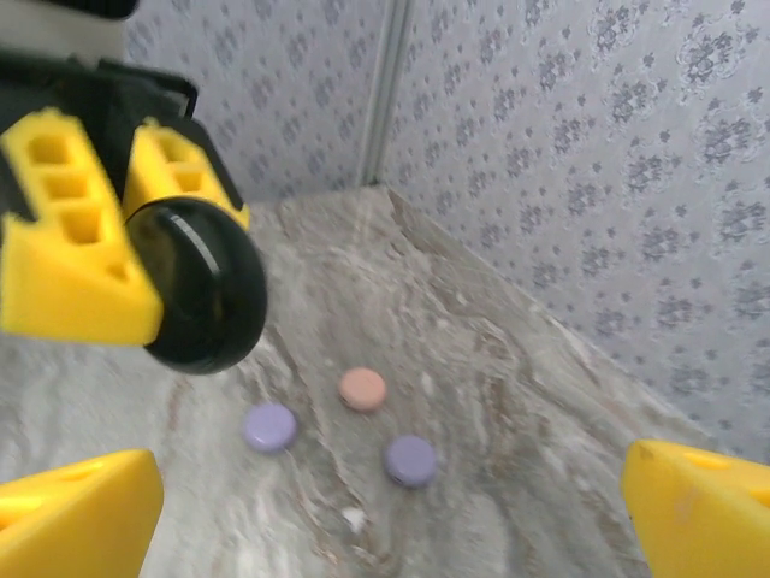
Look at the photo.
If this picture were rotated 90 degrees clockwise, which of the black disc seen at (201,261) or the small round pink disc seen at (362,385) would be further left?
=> the small round pink disc
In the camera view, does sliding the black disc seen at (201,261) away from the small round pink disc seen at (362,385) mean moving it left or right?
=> left
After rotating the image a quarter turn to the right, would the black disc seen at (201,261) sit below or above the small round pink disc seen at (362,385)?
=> above
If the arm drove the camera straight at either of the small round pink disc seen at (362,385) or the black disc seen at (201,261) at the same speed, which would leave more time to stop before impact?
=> the small round pink disc
